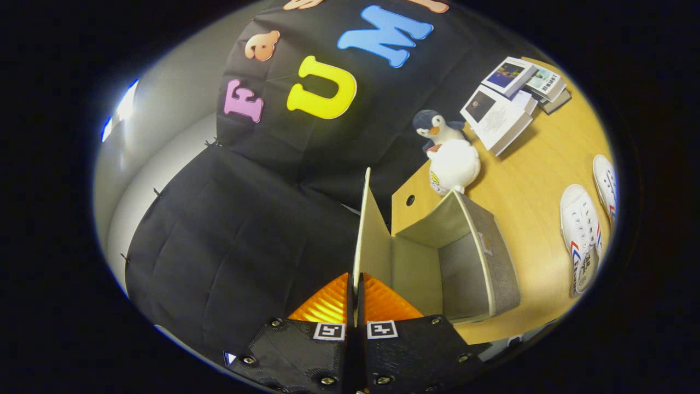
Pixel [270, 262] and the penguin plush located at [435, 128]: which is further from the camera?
pixel [270, 262]
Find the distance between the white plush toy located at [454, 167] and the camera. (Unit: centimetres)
43.3
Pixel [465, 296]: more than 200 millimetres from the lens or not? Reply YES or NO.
YES.
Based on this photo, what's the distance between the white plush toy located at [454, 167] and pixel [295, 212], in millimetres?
865
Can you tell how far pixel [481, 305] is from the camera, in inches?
9.5
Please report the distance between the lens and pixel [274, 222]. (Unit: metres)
0.908
